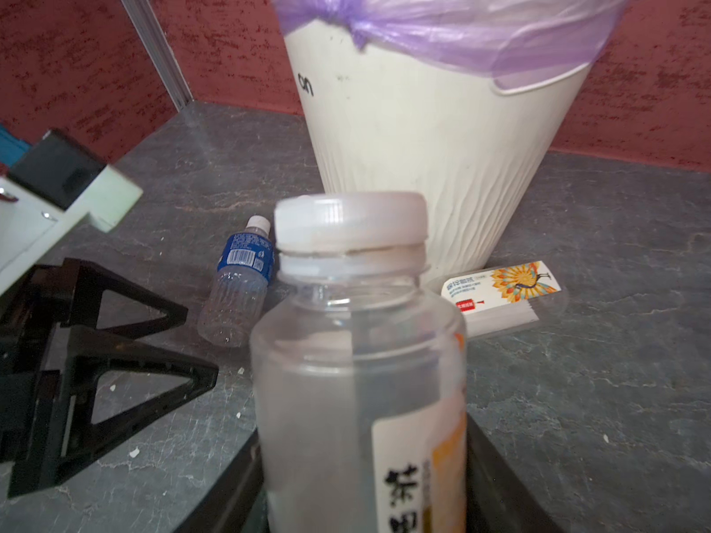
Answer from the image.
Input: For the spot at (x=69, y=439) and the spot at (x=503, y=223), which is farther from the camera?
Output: the spot at (x=503, y=223)
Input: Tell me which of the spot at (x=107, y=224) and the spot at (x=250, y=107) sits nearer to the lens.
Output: the spot at (x=107, y=224)
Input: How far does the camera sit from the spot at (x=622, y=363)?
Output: 0.315 m
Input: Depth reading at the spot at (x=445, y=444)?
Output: 0.066 m
